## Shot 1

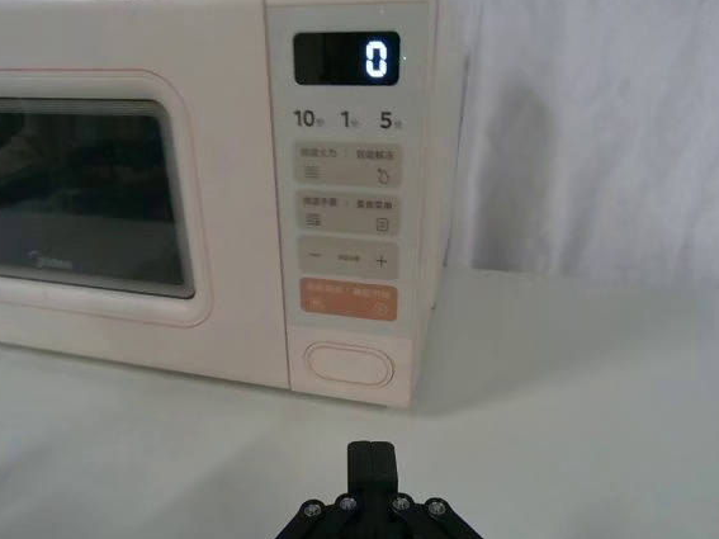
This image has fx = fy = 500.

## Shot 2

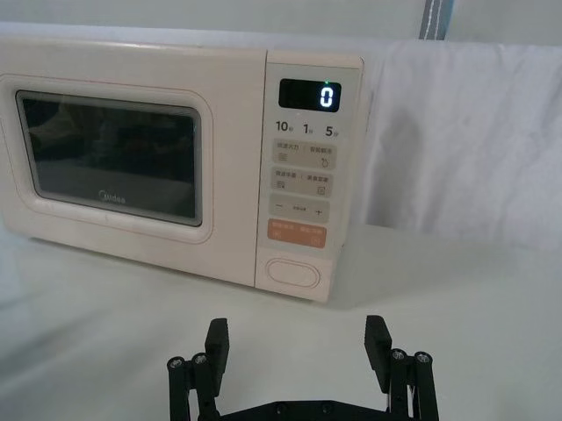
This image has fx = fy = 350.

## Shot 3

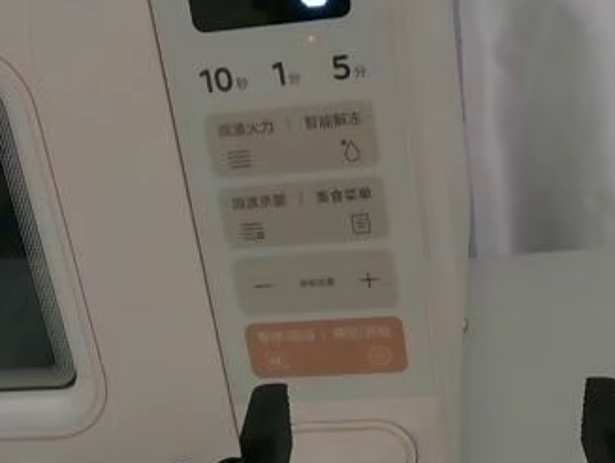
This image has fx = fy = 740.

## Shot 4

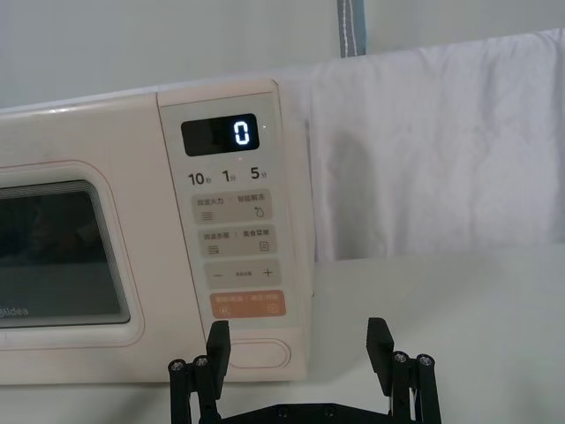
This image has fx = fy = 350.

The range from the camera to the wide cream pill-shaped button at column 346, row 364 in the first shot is 31.3 cm.
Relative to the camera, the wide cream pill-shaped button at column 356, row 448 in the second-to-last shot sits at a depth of 29.3 cm.
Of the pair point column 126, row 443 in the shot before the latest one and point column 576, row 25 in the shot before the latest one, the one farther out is point column 576, row 25 in the shot before the latest one.
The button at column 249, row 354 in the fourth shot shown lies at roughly 28.5 cm from the camera.
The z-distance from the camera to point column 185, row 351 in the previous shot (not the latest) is 29.1 cm.
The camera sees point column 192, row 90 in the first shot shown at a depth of 26.3 cm.
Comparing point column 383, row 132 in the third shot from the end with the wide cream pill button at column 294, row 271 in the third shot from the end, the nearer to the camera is the wide cream pill button at column 294, row 271 in the third shot from the end.
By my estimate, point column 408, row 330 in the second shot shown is 35.5 cm from the camera.
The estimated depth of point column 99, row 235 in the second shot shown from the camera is 41.0 cm.
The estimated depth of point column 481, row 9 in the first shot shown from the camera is 52.2 cm.
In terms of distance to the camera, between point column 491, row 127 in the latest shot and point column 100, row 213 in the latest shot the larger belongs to point column 491, row 127 in the latest shot.
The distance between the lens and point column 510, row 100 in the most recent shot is 52.6 cm.
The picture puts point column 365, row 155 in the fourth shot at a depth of 57.1 cm.
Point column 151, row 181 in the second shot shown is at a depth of 37.1 cm.
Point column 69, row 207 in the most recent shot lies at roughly 26.6 cm from the camera.
